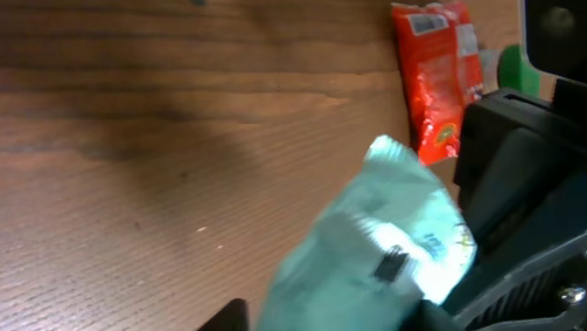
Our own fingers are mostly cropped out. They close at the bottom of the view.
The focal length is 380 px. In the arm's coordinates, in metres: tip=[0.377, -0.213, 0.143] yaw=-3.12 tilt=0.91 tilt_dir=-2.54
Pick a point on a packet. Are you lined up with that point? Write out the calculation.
Packet: at (358, 266)
Spot straight below the gripper: (114, 246)
Error right in the image ≈ -0.006 m (measured in the arm's xy plane; from this camera angle, the point appears right of the landing spot)
Error up in the image ≈ 0.017 m (measured in the arm's xy plane; from this camera angle, the point appears below the landing spot)
Image right, in the arm's axes = (cos(yaw), sin(yaw)) = (cos(-3.12), sin(-3.12)) = (-1.000, -0.022)
Image up, in the arm's axes = (-sin(yaw), cos(yaw)) = (0.022, -1.000)
Move = error right * image right + error up * image up = -0.006 * (-1.000, -0.022) + 0.017 * (0.022, -1.000) = (0.006, -0.017) m
Goal = tip + move = (0.377, -0.213) + (0.006, -0.017) = (0.383, -0.230) m
Distance to move = sqrt(0.006^2 + (-0.017)^2) = 0.018 m
Lined up (within 0.02 m)? 0.018 < 0.02, so yes
